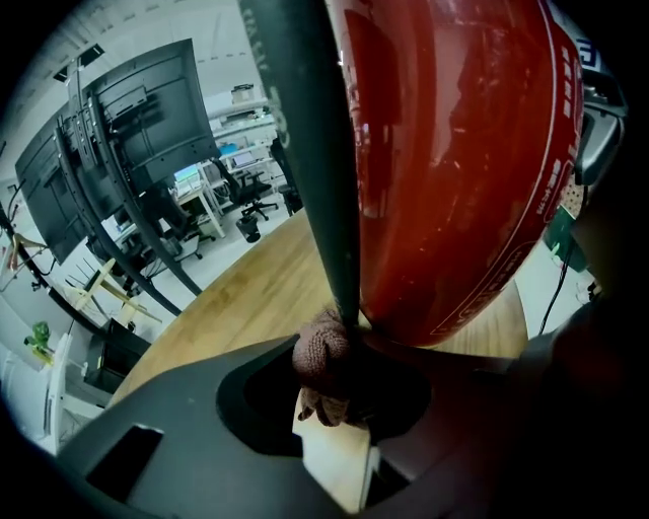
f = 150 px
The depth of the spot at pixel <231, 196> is 1.84 m.
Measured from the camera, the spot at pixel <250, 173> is 2.22 m away.
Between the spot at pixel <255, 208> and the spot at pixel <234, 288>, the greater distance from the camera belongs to the spot at pixel <255, 208>.
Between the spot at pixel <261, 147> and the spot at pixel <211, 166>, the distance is 1.01 m.
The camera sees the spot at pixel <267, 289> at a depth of 0.27 m.
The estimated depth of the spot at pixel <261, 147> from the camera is 2.48 m.
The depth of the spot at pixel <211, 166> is 2.29 m.
